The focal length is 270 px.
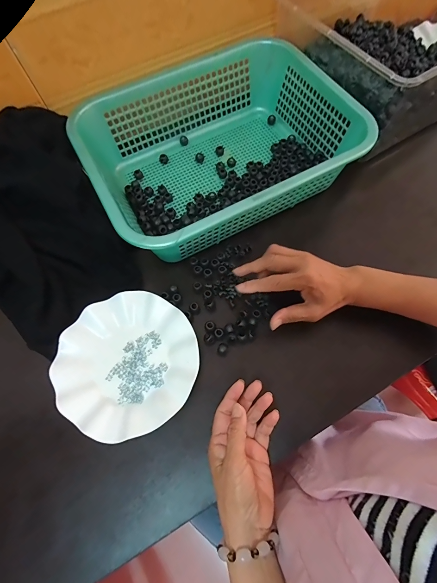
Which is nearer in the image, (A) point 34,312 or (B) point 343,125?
(A) point 34,312

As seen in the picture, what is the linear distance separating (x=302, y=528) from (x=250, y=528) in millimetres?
50

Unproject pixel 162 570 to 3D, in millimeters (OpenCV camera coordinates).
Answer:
(-176, 881, 793)

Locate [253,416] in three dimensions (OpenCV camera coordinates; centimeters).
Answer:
(4.3, 15.3, 32.0)

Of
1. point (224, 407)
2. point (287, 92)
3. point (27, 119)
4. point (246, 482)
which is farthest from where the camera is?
point (287, 92)

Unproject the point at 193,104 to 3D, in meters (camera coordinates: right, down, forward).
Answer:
(-0.043, -0.323, 0.509)

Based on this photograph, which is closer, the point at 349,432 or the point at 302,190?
the point at 349,432

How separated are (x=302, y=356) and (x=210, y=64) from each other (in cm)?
49.0

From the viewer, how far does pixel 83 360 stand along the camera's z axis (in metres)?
0.36

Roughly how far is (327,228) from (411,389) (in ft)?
1.61

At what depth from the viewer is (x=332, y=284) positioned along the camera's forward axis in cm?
34.0

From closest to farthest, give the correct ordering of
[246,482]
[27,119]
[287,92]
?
[246,482]
[27,119]
[287,92]

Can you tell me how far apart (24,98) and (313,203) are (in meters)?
0.46

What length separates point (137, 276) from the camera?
1.336 ft

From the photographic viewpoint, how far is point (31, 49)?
402mm

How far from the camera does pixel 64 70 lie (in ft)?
1.42

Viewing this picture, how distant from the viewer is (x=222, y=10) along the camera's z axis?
484 mm

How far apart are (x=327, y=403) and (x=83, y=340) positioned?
0.34m

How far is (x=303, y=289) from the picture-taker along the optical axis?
0.34 metres

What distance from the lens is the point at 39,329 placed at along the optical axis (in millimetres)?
358

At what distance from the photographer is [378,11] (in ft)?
2.10

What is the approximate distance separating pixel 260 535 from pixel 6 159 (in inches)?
19.80

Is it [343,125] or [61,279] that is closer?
[61,279]
